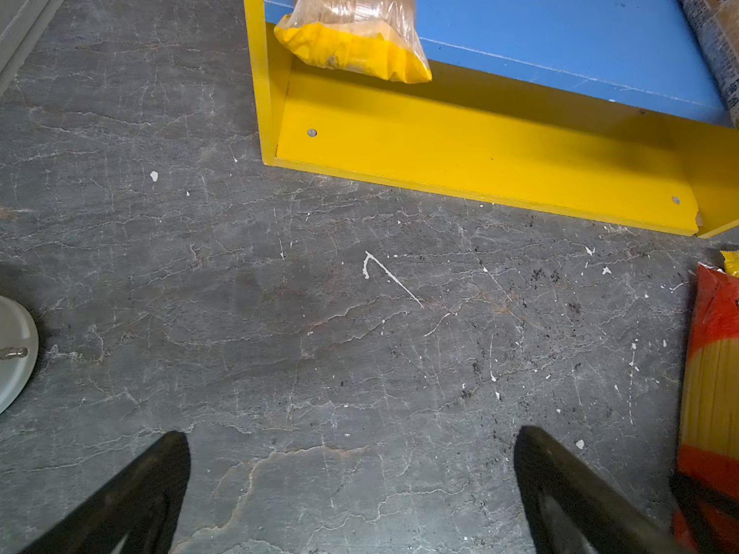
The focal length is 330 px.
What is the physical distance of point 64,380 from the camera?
8.85 inches

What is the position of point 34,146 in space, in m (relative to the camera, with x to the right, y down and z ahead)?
(-0.293, -0.107, 0.274)

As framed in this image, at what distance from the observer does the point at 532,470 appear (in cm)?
9.2

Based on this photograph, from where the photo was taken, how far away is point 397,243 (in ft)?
1.040

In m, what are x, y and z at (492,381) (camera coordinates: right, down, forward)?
(0.102, 0.081, 0.290)

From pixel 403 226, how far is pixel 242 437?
8.44 inches

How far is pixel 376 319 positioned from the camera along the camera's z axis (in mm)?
287

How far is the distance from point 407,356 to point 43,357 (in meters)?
0.265

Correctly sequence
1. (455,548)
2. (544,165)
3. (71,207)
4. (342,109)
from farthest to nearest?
(544,165)
(342,109)
(71,207)
(455,548)

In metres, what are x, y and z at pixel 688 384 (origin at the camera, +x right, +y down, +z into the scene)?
(0.291, 0.092, 0.325)

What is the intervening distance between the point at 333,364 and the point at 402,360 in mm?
57

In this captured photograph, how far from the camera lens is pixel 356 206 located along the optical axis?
1.055 ft

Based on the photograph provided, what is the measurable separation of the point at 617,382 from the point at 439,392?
171mm

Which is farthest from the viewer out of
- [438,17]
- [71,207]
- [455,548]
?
[71,207]

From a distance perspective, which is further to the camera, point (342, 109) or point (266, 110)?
point (342, 109)

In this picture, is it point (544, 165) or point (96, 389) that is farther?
point (544, 165)

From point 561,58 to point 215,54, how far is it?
336 mm

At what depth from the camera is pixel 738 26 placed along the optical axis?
0.246 meters

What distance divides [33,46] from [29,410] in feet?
1.076

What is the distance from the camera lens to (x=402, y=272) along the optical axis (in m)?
0.308

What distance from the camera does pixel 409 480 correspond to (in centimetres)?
25.1

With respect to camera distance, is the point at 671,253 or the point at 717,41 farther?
the point at 671,253

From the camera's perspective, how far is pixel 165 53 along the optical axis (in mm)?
336
